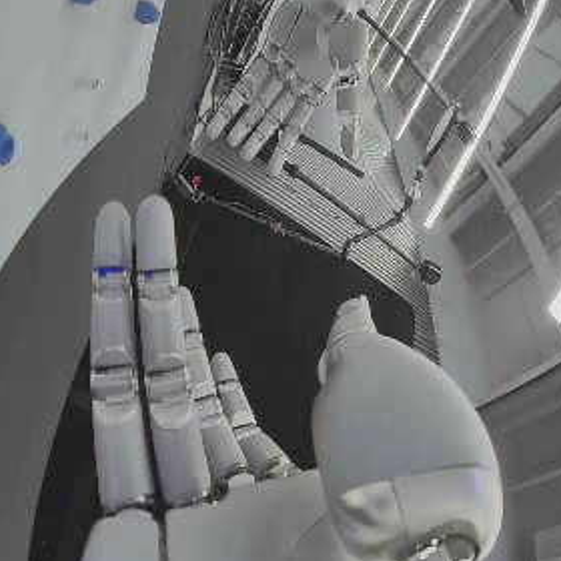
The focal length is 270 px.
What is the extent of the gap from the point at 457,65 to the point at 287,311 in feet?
16.37

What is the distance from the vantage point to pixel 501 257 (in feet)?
7.76

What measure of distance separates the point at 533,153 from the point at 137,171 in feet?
11.69

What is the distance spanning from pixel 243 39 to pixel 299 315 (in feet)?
2.62

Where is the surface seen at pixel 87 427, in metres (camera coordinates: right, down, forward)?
(-0.568, 0.321, 0.622)

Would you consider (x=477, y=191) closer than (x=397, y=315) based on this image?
No

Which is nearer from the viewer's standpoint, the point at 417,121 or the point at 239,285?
the point at 239,285

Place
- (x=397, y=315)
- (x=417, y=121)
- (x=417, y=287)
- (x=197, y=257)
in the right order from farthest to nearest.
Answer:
(x=417, y=121) → (x=417, y=287) → (x=397, y=315) → (x=197, y=257)

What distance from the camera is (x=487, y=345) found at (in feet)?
7.41

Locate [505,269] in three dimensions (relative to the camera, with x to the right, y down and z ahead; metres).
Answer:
(2.438, -0.160, 2.296)

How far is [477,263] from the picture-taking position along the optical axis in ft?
8.49

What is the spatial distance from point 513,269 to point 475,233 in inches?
24.81

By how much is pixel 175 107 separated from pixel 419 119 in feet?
16.66

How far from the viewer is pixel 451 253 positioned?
8.910ft

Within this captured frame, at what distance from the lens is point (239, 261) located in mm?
1031

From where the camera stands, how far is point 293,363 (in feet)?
3.25

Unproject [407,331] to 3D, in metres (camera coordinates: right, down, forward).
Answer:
(0.725, 0.226, 1.412)

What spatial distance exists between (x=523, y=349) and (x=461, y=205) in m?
1.61

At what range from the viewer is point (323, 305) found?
1.16m

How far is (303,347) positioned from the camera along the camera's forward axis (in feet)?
3.40

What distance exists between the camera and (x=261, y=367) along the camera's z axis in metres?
0.93

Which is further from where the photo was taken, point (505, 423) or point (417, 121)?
point (417, 121)

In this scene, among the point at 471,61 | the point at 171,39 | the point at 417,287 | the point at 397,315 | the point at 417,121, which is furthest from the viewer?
the point at 417,121
